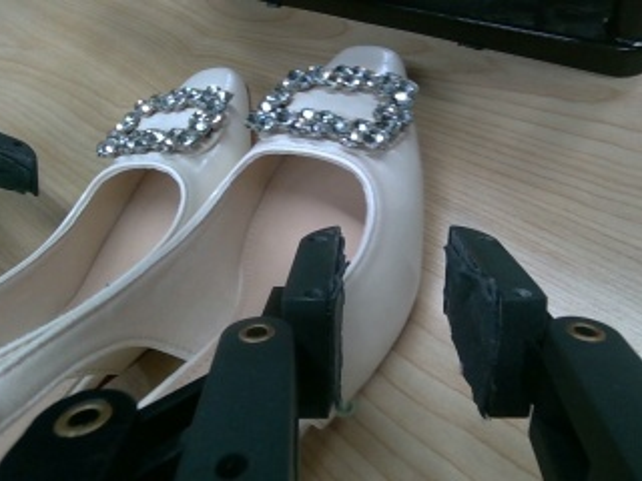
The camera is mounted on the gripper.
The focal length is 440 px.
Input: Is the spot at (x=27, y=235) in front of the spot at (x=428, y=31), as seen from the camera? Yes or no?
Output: no
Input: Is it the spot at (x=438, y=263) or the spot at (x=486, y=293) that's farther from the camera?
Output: Comparing the spot at (x=438, y=263) with the spot at (x=486, y=293), the object at greater depth is the spot at (x=438, y=263).
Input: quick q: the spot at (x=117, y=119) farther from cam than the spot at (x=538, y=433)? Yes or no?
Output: yes
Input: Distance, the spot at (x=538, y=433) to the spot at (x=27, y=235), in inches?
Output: The vector from the spot at (x=538, y=433) to the spot at (x=27, y=235) has a length of 11.1 inches.
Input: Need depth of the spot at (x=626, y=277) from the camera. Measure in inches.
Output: By my estimate, the spot at (x=626, y=277) is 5.0 inches from the camera.
